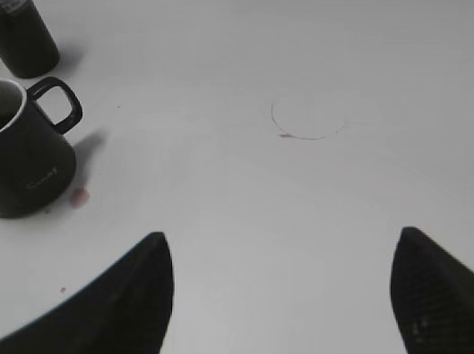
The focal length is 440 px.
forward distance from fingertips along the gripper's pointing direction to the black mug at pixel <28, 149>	228 millimeters
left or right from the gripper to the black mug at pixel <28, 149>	left
